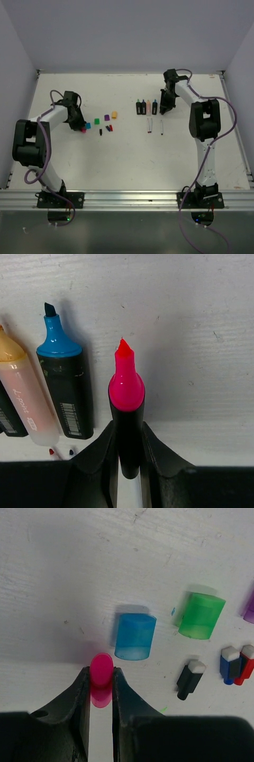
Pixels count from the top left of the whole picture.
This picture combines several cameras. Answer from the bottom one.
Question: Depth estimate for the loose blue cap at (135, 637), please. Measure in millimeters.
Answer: 141

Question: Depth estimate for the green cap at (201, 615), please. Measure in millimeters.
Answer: 144

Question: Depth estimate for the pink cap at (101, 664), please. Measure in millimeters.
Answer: 134

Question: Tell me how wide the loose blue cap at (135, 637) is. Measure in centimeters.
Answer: 2.6

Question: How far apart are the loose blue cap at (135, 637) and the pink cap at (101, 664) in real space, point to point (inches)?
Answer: 1.2

